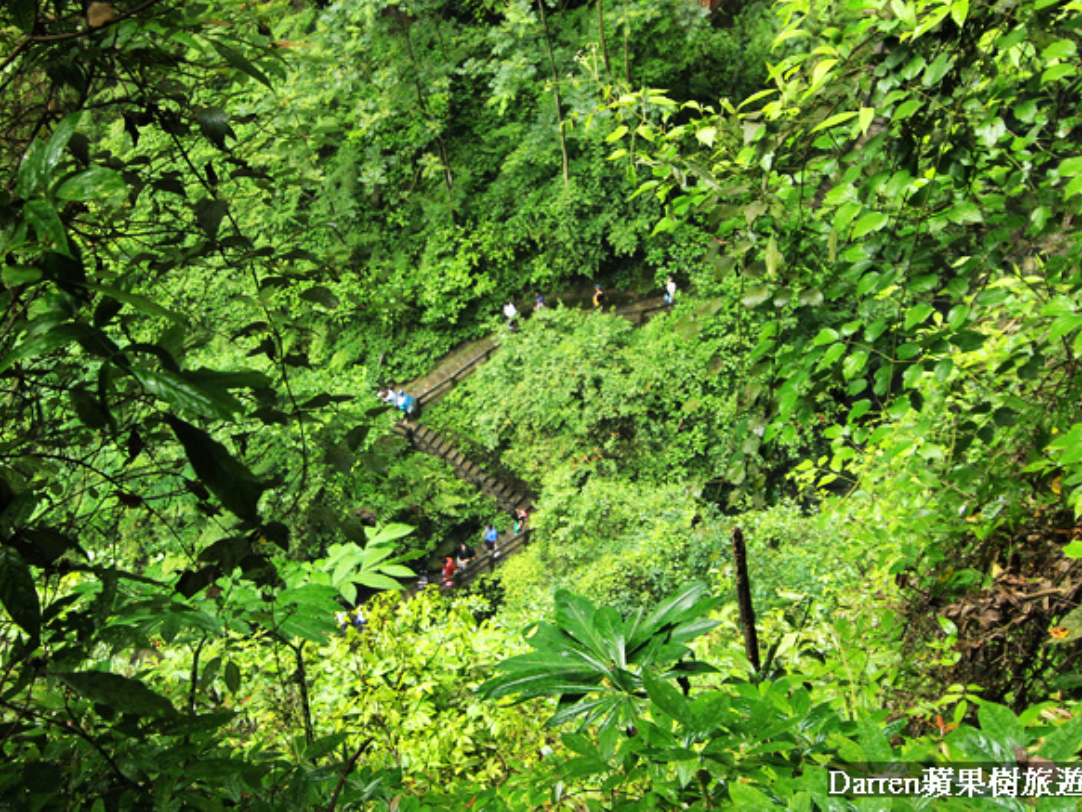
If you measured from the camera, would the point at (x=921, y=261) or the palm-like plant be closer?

the palm-like plant

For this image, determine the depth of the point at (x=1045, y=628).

3.26 metres

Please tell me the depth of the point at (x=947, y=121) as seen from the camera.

3.06 metres

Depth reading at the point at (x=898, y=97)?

3.07 metres

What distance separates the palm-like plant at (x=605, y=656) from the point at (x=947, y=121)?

1.87 metres

